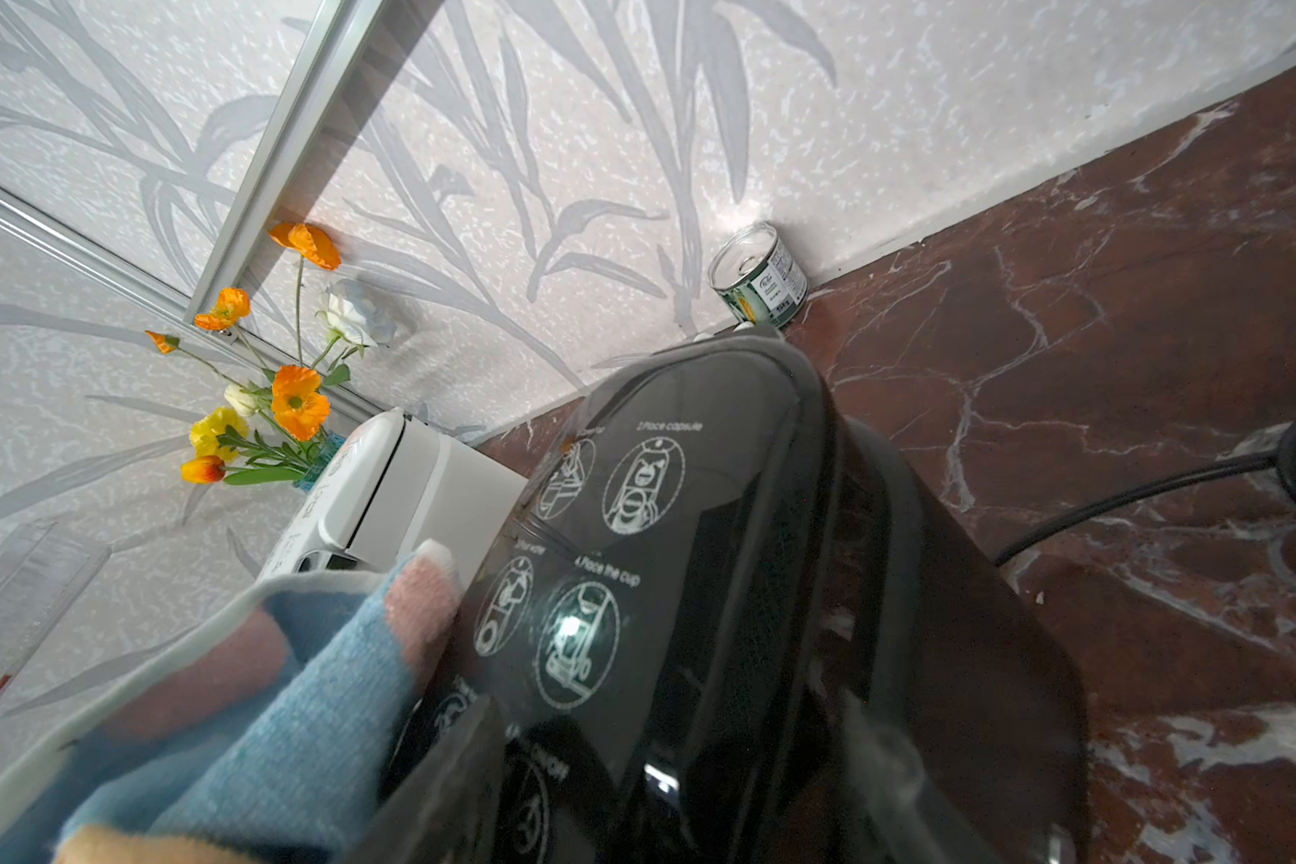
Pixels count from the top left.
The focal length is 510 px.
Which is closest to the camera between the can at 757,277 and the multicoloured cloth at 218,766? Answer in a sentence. Looking at the can at 757,277 and the multicoloured cloth at 218,766, what sits nearer the lens is the multicoloured cloth.
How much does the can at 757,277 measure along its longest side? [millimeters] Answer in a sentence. The estimated length of the can at 757,277 is 94 millimeters.
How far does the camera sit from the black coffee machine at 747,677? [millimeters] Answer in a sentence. The distance between the lens and the black coffee machine at 747,677 is 85 millimeters.
